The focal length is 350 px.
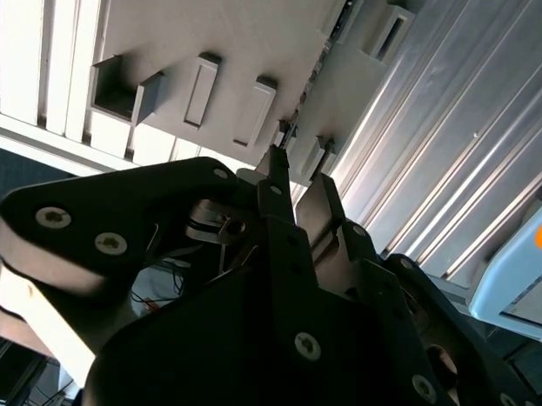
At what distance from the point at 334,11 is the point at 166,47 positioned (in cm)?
12.7

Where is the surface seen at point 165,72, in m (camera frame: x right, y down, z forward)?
(-0.084, -0.104, 0.273)

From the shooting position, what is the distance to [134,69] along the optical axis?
273mm

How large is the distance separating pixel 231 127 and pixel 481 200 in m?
0.247

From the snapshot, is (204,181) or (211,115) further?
(211,115)

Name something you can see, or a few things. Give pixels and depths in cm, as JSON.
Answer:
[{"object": "holder plate", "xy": [221, 32], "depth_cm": 25.5}]

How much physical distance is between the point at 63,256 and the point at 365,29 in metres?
0.254

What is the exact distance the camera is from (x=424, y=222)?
346 millimetres

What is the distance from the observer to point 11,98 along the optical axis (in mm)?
297

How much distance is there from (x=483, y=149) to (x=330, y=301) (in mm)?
285

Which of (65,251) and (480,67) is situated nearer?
(65,251)

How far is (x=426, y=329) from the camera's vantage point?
0.346 feet

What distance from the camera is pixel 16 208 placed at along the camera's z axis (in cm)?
7.0

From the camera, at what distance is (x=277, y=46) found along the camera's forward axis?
25.9cm

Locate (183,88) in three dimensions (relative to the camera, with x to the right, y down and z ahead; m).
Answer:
(-0.071, -0.093, 0.279)

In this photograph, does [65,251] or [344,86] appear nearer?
[65,251]

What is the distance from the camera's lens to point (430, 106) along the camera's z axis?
0.284m

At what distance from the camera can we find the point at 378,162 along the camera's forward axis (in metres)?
0.313
